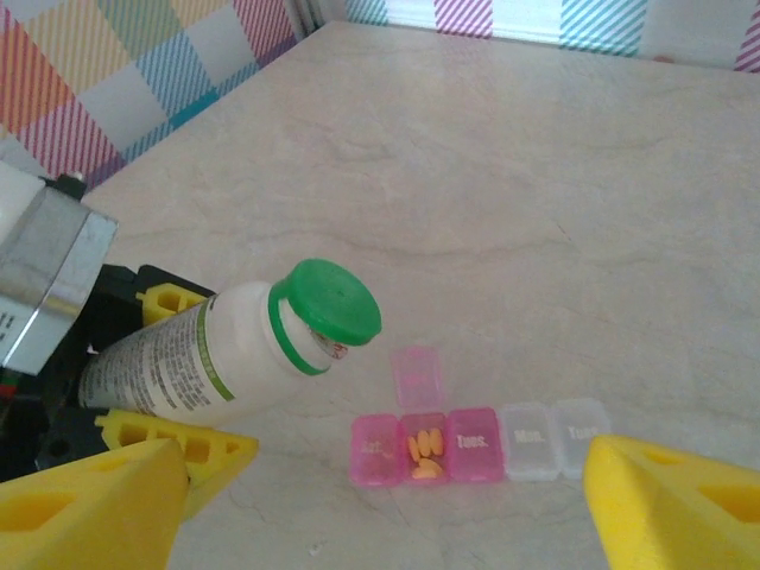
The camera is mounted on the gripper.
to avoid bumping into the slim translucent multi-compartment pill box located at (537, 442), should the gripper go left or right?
left
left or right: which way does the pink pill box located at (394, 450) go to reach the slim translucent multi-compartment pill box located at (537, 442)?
right
